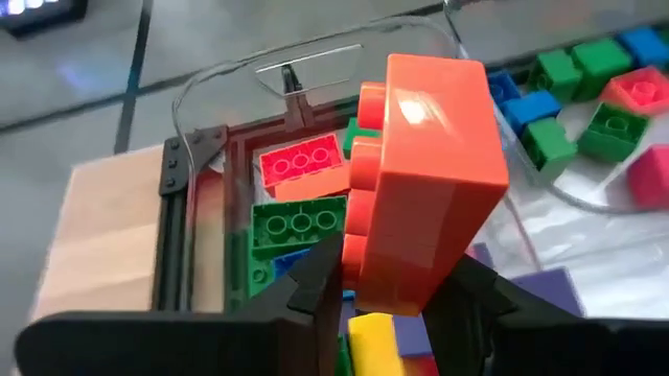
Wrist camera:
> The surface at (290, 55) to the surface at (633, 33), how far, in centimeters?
26.3
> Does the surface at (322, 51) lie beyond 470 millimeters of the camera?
no
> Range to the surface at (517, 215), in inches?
9.5
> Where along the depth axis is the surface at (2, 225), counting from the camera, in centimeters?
152.6
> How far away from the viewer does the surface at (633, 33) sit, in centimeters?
25.7
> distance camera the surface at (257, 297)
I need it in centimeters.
6.6
